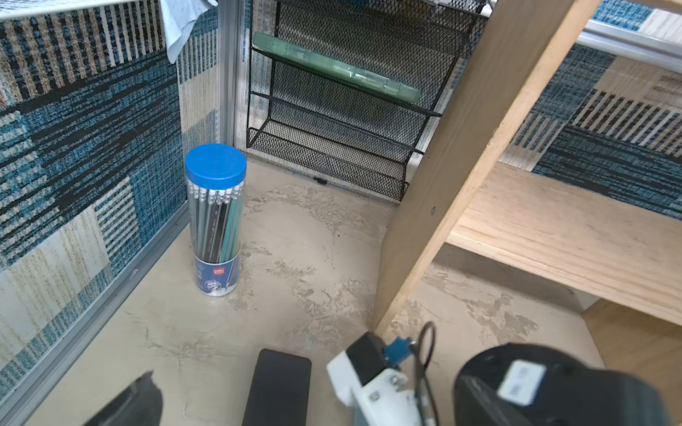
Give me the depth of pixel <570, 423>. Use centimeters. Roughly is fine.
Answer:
12 cm.
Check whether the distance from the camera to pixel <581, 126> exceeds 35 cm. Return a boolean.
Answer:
True
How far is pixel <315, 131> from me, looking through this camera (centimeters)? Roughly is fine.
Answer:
It's 68 cm away.
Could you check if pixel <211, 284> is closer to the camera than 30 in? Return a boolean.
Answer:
True
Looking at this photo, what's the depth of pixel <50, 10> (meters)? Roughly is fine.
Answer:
Roughly 0.18 m from the viewpoint.
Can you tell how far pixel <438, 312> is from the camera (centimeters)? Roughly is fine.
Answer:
Maybe 53 cm.
